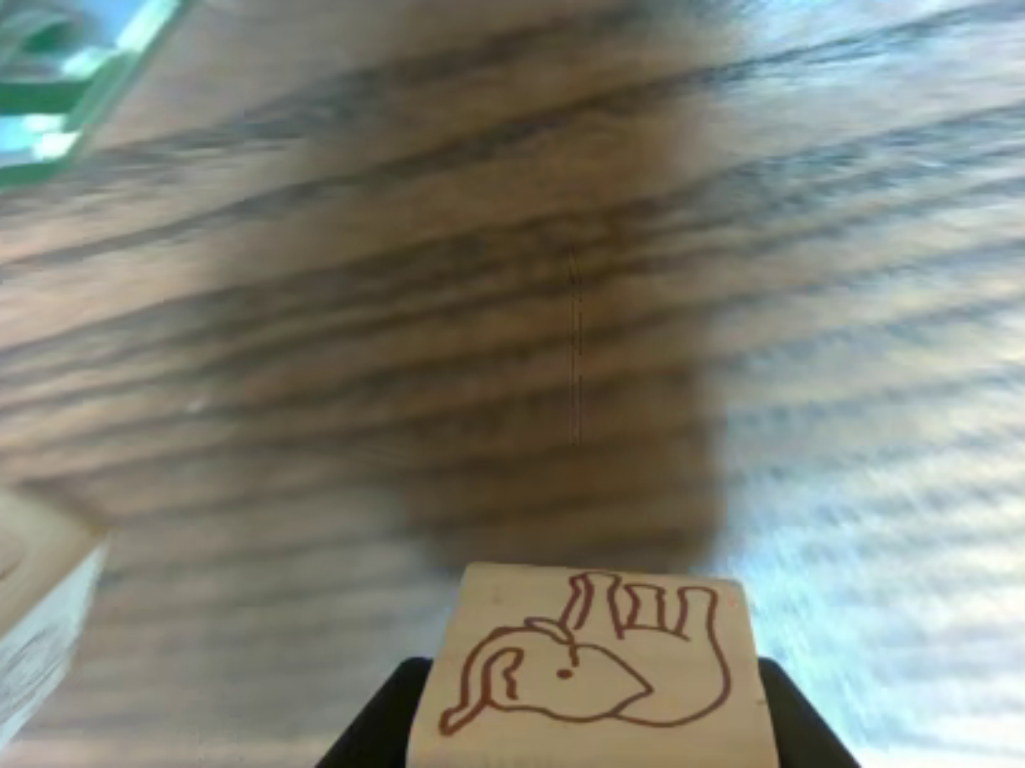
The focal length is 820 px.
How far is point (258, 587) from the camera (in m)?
0.113
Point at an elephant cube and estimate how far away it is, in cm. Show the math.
Pixel: (593, 734)
Opposite edges: (416, 716), (769, 716)
Size in pixels = 769 - 416 = 353 px
Physical size: about 3.3 cm
Depth = focal length * physical size / size in pixels = 820 * 3.3 / 353 = 7.7 cm
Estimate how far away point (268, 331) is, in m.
0.099
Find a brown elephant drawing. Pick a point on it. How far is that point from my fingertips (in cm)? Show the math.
Where the fingertips would meet: pixel (560, 707), depth: about 9.5 cm
Brown elephant drawing: pixel (580, 666), depth: about 7.9 cm
Ahead = object depth - fingertip depth = 7.9 - 9.5 = -1.6 cm
Right of the fingertips: about 0.2 cm
Down from the fingertips: about -1.0 cm
Straight-line distance = sqrt(ahead^2 + right^2 + down^2) = sqrt((-1.6)^2 + 0.2^2 + (-1.0)^2) = 1.9 cm
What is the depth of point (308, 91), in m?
0.088
